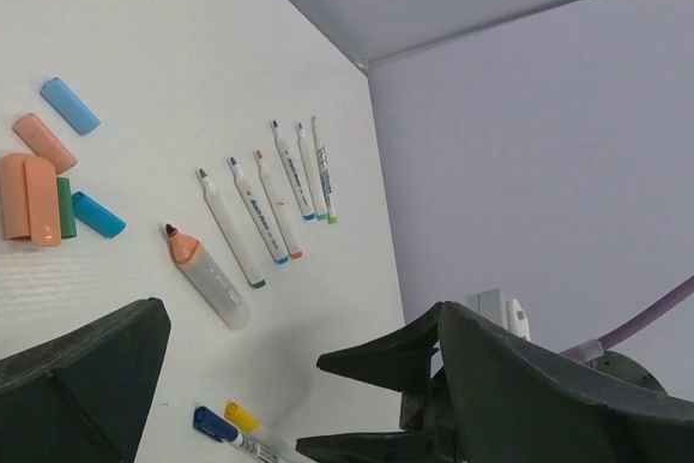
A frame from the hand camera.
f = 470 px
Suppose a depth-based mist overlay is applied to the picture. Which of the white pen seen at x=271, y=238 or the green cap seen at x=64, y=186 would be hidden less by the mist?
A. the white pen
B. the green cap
B.
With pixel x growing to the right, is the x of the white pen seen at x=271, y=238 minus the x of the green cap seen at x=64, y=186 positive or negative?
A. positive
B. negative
A.
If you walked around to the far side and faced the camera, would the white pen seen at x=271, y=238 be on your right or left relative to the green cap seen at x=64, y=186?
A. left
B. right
A.
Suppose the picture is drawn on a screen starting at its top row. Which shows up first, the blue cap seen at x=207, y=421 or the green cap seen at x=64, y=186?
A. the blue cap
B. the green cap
B.
